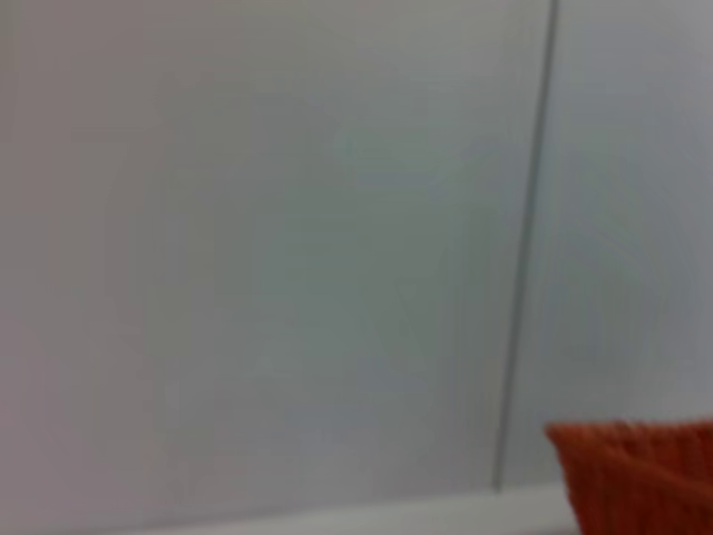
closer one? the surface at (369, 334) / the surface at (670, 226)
The surface at (369, 334).
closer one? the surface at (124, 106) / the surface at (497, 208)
The surface at (124, 106).
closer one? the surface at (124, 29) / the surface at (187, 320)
The surface at (124, 29).
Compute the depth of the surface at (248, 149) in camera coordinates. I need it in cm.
47.8 cm.
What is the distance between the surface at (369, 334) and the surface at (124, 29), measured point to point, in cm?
29.0 cm.
